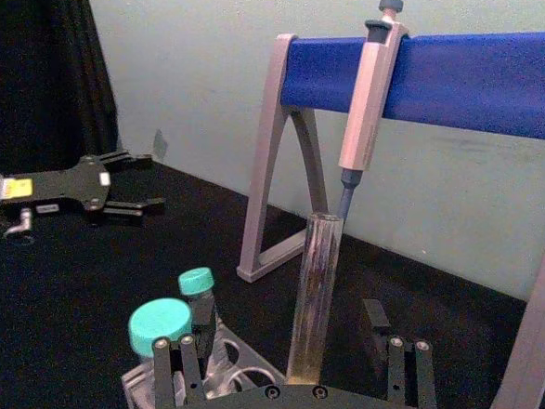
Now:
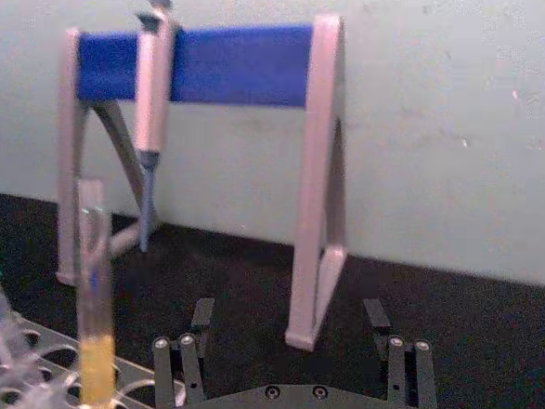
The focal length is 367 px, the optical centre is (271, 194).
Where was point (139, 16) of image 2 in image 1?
[368, 23]
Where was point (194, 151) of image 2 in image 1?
[381, 163]
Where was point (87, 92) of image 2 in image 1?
[290, 98]
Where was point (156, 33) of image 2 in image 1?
[383, 43]
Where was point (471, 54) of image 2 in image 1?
out of view
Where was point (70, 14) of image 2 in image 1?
[275, 15]
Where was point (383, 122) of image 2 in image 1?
out of view
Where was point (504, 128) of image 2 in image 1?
out of view
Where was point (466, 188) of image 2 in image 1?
out of view
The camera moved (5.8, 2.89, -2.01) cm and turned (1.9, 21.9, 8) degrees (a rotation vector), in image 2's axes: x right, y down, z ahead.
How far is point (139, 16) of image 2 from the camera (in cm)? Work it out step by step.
Same point in image 1: (368, 23)
Lens distortion: small
Corrected for the turn = (368, 23) rotated by (-1.9, -21.9, -8) degrees = (202, 38)
Parallax in x = 202 − 139 = 63 px
Pixels from centre = 202 − 271 = -69 px
Depth = (focal length × move right − pixels from centre × move ahead) / parallax = (367 × 5.8 − (-69) × (-2.01)) / 63 = (2128.6 − 138.69) / 63 = 1989.91 / 63 = 31.6 cm
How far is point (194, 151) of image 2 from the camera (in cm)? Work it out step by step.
Same point in image 1: (381, 163)
Lens distortion: small
Corrected for the turn = (381, 163) rotated by (-1.9, -21.9, -8) degrees = (234, 171)
Parallax in x = 234 − 194 = 40 px
Pixels from centre = 234 − 271 = -37 px
Depth = (focal length × move right − pixels from centre × move ahead) / parallax = (367 × 5.8 − (-37) × (-2.01)) / 40 = (2128.6 − 74.37) / 40 = 2054.23 / 40 = 51.4 cm
